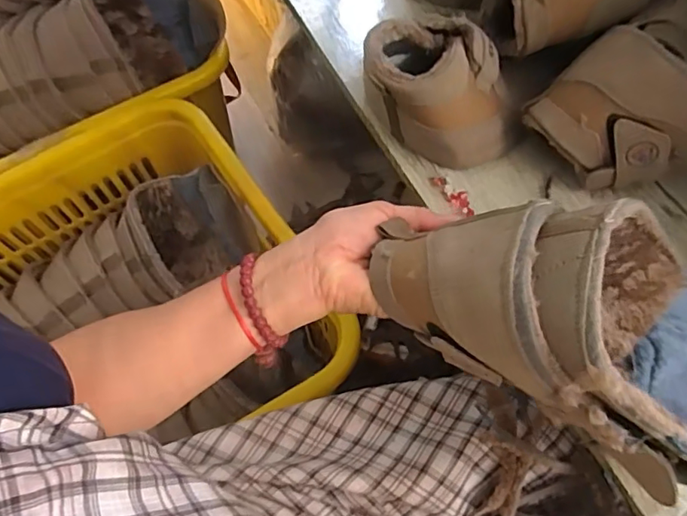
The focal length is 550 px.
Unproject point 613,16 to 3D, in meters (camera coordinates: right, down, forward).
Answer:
(0.254, -0.222, 0.521)

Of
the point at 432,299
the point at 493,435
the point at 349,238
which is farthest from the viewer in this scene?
the point at 493,435

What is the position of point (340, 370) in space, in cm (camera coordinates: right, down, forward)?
(-0.1, 13.1, 62.7)

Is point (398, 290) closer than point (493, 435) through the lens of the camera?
Yes

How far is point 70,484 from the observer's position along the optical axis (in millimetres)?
209

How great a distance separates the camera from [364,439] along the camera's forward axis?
1.509ft

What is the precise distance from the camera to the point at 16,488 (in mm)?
193

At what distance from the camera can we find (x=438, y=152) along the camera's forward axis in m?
0.557

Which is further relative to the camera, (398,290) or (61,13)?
(61,13)

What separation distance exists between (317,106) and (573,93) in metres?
0.712

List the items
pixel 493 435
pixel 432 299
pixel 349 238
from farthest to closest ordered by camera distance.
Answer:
pixel 493 435, pixel 349 238, pixel 432 299

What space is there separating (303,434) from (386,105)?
33.3 centimetres

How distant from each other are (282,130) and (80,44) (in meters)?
0.444

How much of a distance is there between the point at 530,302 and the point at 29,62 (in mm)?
857

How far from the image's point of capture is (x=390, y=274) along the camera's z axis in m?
0.335

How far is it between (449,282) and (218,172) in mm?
560

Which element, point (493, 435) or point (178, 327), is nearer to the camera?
point (178, 327)

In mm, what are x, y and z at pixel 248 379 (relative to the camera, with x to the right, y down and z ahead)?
(-142, 189, 846)

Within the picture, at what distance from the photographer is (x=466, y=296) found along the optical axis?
0.294 meters

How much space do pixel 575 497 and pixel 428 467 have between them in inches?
5.96

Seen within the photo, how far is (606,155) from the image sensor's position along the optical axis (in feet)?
1.638

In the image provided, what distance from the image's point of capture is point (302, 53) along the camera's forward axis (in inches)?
43.25

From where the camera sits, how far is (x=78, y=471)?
215 mm
